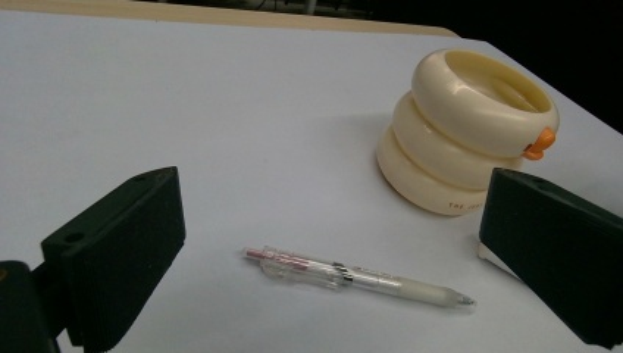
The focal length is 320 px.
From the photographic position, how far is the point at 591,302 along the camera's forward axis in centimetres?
6.8

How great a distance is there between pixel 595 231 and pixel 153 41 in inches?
14.58

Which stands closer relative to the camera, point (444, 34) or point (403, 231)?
point (403, 231)

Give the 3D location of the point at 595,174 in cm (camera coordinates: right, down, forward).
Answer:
(33.7, -0.3, 37.5)

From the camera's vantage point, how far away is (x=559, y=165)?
36.7 centimetres

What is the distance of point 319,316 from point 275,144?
5.55 inches

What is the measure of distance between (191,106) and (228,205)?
0.354ft

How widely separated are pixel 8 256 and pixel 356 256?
0.188 meters

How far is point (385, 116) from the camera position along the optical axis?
0.340 metres

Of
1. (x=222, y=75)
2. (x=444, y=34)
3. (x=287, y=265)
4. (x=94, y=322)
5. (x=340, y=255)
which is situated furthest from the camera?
(x=444, y=34)

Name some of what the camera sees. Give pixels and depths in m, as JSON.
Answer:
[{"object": "holder", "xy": [470, 138], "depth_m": 0.201}]

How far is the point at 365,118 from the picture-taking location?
0.328m

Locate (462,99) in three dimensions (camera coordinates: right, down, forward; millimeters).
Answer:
(93, -48, 196)

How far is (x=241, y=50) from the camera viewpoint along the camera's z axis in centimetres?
35.6

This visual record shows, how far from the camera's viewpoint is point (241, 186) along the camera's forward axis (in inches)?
8.91

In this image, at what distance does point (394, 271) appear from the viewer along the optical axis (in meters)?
0.211

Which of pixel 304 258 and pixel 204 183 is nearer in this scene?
pixel 304 258

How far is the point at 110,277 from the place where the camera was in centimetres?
6.2
